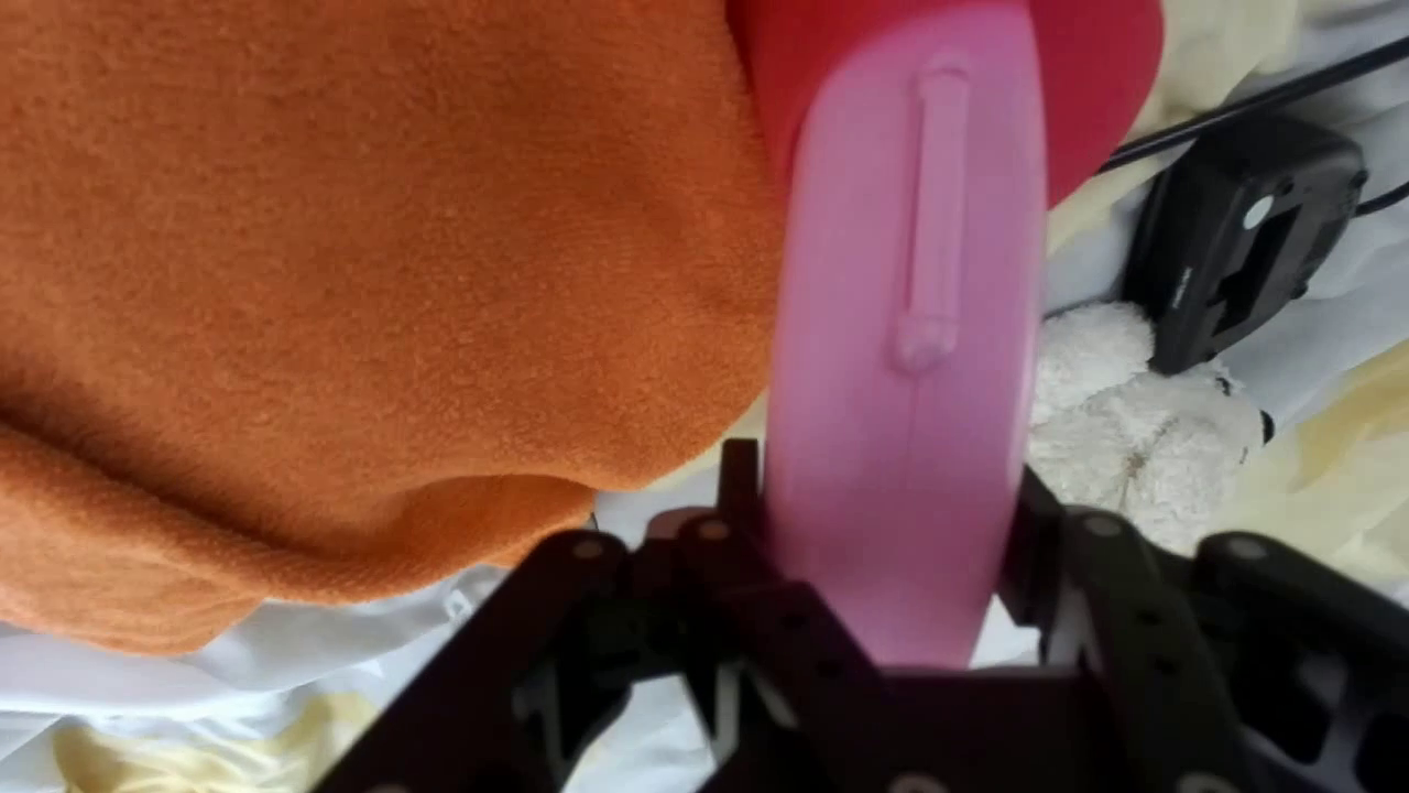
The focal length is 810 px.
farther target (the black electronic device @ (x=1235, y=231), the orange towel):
black electronic device
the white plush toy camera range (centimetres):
34.1
